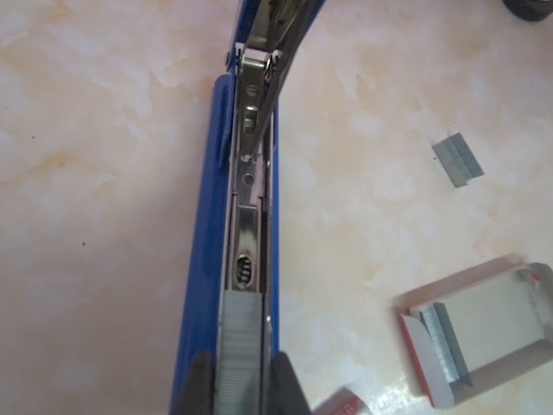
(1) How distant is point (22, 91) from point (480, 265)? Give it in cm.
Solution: It's about 23.9 cm.
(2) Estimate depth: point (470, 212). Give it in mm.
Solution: It's roughly 189 mm from the lens.
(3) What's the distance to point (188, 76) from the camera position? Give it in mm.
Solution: Somewhere near 159 mm.
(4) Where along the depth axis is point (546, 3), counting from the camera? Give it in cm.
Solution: 21.6 cm.
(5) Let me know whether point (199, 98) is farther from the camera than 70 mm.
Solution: Yes.
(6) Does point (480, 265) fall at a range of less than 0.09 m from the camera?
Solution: No.
